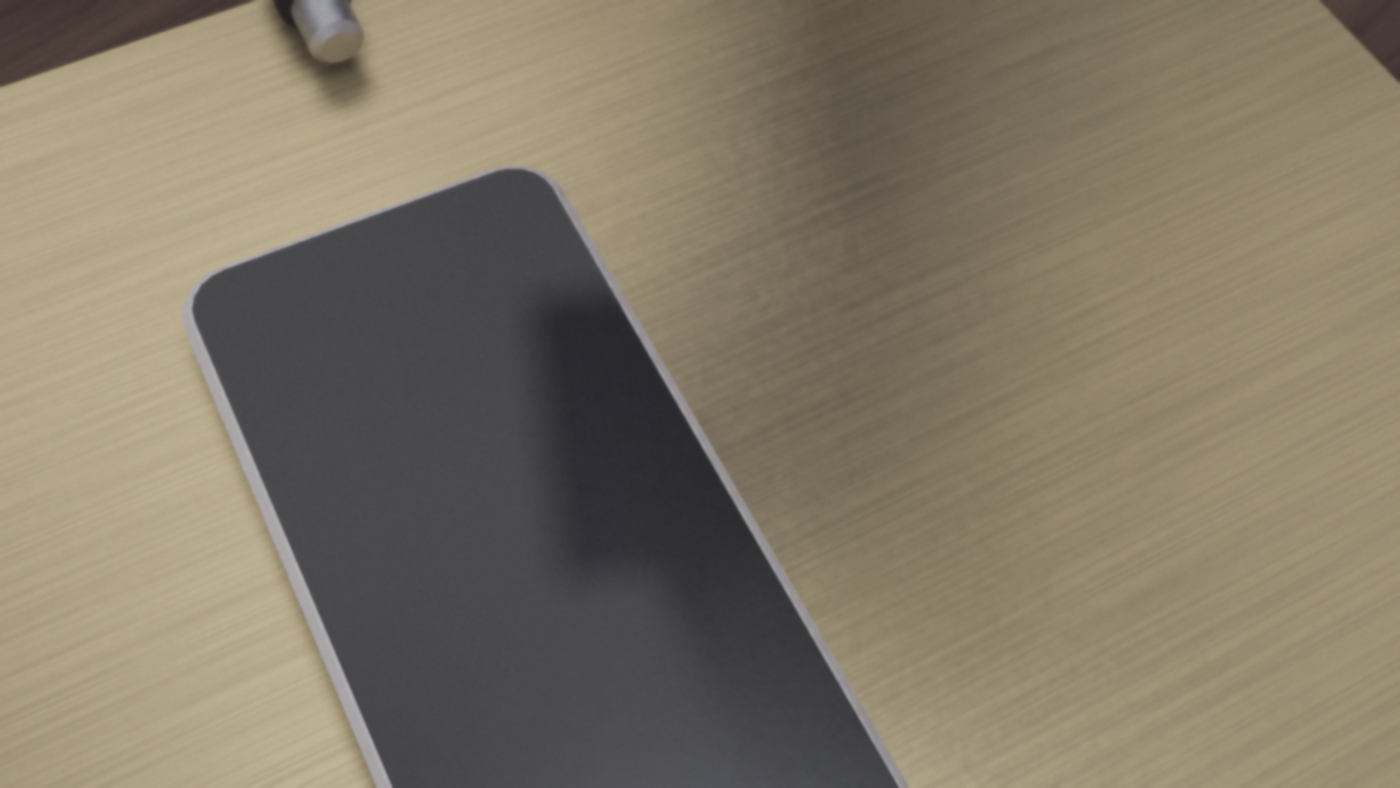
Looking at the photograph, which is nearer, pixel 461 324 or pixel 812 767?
pixel 812 767

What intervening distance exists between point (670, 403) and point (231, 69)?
120 millimetres

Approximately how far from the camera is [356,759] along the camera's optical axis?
0.863 feet

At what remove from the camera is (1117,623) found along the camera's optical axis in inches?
11.05

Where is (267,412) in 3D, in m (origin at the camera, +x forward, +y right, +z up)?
(0.285, -0.074, -0.003)

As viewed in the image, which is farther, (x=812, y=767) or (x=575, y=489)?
(x=575, y=489)

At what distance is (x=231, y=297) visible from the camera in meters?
0.297

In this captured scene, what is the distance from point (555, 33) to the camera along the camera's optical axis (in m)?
0.344

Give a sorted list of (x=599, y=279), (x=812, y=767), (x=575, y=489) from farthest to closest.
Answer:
(x=599, y=279)
(x=575, y=489)
(x=812, y=767)

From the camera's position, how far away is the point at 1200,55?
1.143 feet

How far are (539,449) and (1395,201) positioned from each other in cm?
17.8

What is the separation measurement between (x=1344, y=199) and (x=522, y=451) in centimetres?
17.2

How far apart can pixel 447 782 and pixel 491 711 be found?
1.3cm

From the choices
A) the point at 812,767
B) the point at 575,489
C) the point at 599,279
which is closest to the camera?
the point at 812,767

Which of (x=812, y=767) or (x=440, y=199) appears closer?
(x=812, y=767)

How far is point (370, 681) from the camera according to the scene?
10.28 inches

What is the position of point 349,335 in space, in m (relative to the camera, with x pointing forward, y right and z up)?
(0.294, -0.062, 0.010)

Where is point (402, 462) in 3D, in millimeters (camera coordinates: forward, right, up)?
(281, -50, -12)

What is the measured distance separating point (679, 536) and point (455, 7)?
0.134m

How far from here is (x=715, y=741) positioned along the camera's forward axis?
0.848ft

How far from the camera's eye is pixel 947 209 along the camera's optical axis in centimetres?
32.4

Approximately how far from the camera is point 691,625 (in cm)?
26.8

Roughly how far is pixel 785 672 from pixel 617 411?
0.180 feet
